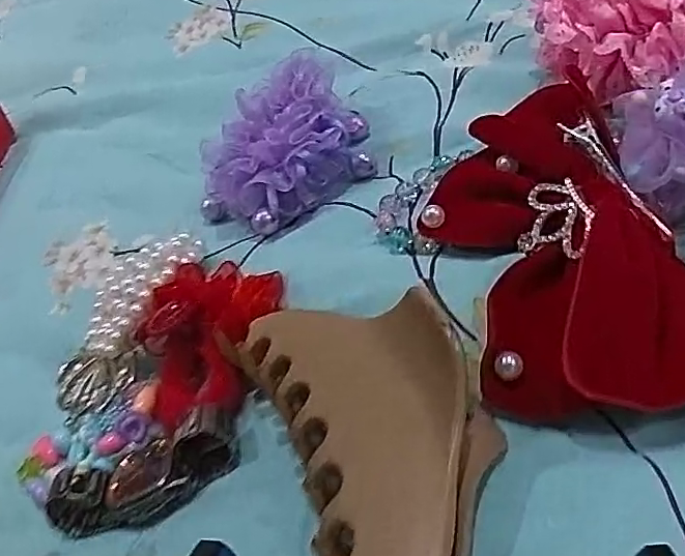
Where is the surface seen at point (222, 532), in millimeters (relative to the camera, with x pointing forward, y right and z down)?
(167, -35, 70)

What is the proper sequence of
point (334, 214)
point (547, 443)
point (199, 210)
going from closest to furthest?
point (547, 443)
point (334, 214)
point (199, 210)

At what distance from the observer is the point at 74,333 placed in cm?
25.5

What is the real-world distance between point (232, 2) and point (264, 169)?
18.9cm

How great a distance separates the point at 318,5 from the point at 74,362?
23.8 centimetres

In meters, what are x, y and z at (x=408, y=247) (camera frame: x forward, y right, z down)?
(0.219, 0.023, -0.010)

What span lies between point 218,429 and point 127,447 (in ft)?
0.143

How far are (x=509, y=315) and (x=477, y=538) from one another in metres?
0.067

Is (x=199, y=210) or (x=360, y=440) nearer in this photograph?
(x=360, y=440)

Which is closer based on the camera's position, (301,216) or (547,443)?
(547,443)

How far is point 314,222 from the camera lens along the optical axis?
24.8 centimetres

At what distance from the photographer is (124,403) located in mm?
216

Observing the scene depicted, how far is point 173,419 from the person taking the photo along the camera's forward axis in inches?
7.98

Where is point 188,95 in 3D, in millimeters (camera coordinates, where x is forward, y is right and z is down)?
(347, -89, -105)

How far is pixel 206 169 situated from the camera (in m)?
0.274

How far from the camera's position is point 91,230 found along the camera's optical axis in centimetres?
29.3

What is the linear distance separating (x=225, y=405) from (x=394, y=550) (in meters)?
0.093

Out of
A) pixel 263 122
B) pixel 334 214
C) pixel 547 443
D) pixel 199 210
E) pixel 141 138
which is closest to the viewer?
pixel 547 443

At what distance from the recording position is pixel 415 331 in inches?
6.07

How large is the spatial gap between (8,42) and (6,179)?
0.543 ft

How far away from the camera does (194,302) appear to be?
217mm

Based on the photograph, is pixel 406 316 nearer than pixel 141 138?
Yes

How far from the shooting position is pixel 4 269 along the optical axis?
0.943 feet
